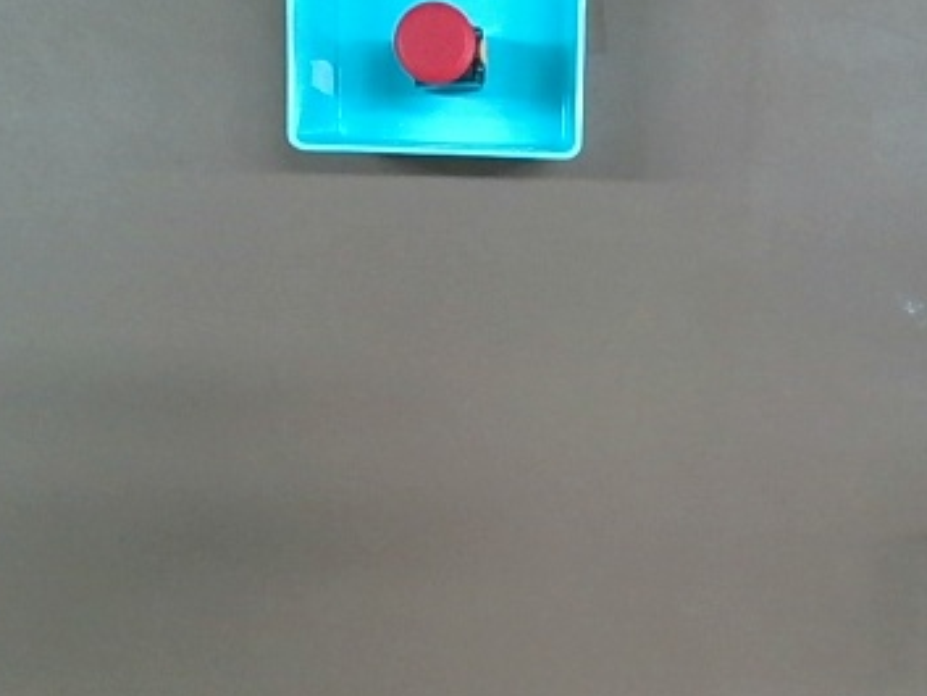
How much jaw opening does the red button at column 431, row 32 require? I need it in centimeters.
~3.9 centimeters
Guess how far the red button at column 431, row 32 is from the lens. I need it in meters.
~0.483 meters
